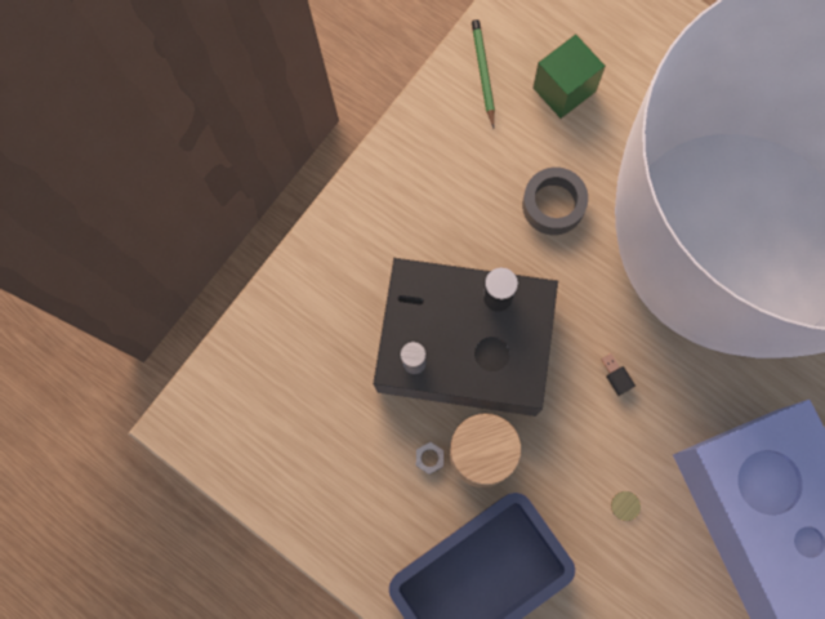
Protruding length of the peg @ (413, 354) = 34mm
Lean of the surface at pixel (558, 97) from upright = 0°
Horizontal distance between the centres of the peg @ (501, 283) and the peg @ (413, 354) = 74mm
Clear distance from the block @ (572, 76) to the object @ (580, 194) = 46mm
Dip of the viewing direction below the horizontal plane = 77°
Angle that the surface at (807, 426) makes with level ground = 0°
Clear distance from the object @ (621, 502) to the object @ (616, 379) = 67mm
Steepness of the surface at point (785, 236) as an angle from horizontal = 0°
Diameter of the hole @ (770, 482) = 41mm
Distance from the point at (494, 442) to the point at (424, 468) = 72mm
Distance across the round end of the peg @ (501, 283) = 20mm
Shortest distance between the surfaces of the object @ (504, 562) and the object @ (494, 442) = 10mm
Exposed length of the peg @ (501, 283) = 40mm
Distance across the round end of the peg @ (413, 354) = 16mm
